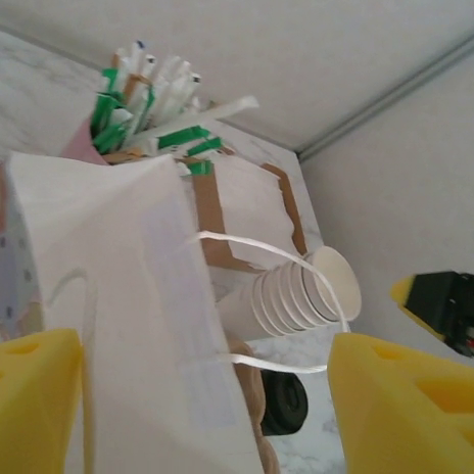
I'm aiming for the paper bag at (133, 290): left or right from here?

Looks like left.

Is the paper bag at (133, 290) beyond where the jaws end up after a 55 millimeters advance along their pointing direction? True or false?

true

